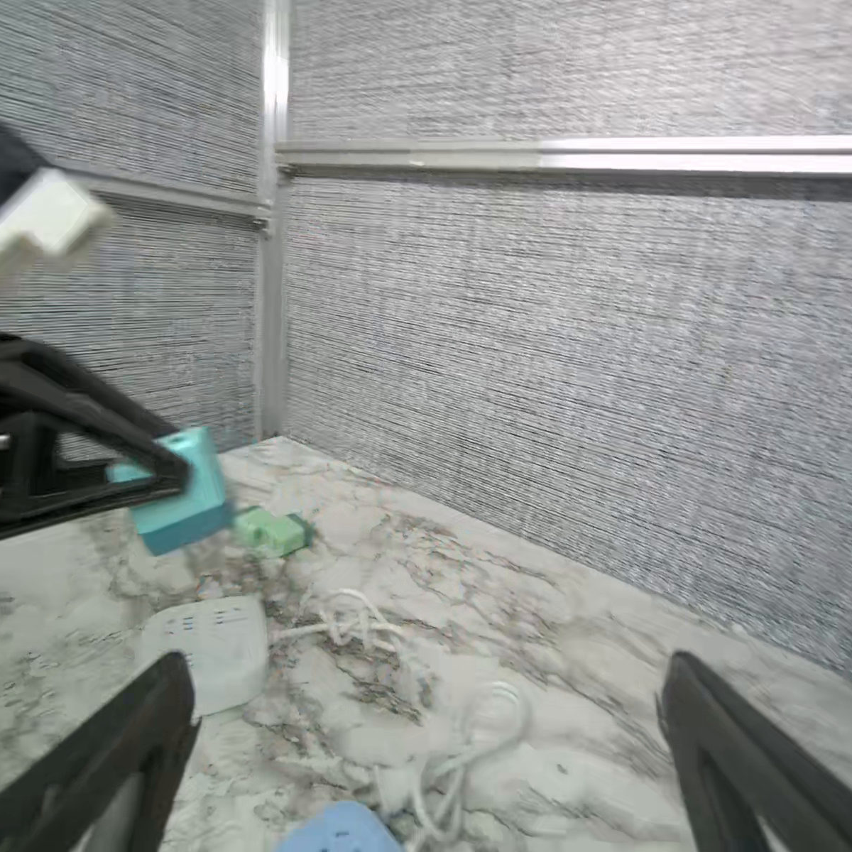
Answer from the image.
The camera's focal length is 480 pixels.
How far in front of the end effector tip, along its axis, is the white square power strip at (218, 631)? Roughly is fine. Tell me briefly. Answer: The white square power strip at (218, 631) is 24 cm ahead.
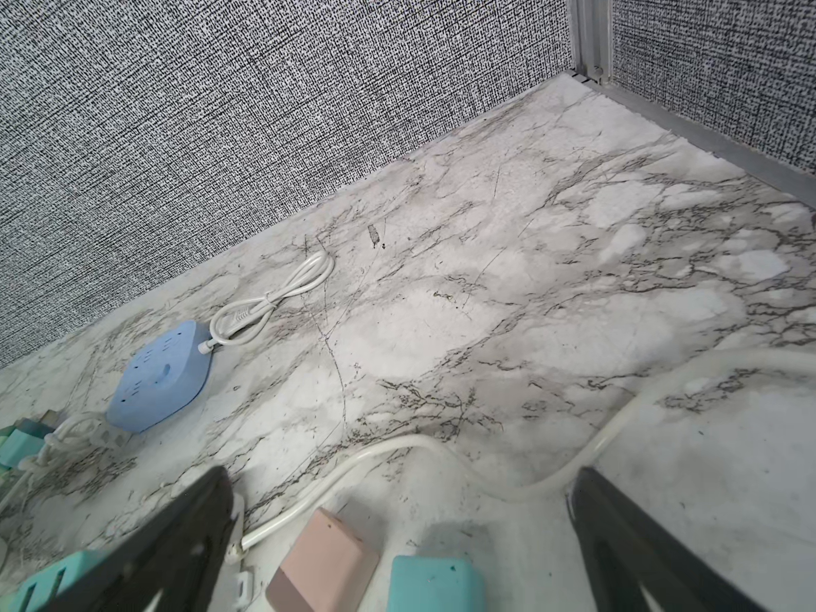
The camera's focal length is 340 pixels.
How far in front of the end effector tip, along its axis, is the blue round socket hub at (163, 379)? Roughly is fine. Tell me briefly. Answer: The blue round socket hub at (163, 379) is 21 cm ahead.
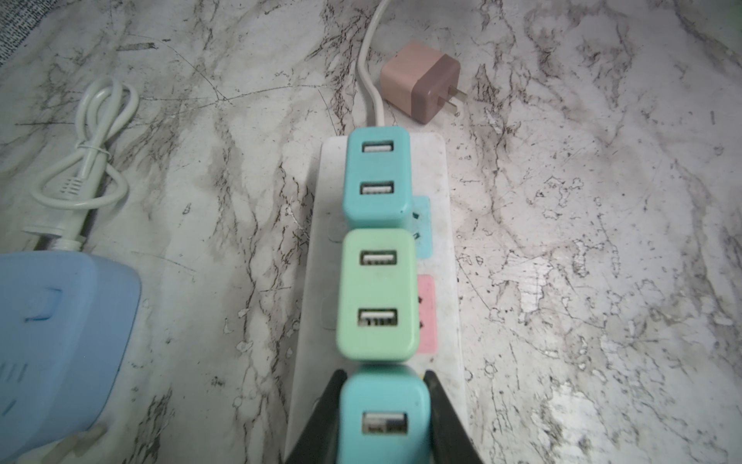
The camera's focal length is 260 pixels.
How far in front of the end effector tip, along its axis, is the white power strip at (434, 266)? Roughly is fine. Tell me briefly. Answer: The white power strip at (434, 266) is 4 cm ahead.
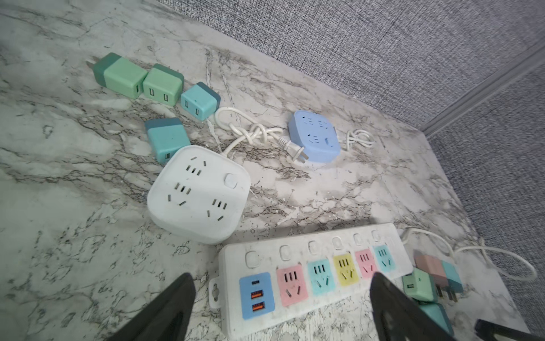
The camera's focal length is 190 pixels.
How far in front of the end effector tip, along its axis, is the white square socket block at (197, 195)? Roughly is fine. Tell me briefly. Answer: The white square socket block at (197, 195) is 11 cm ahead.
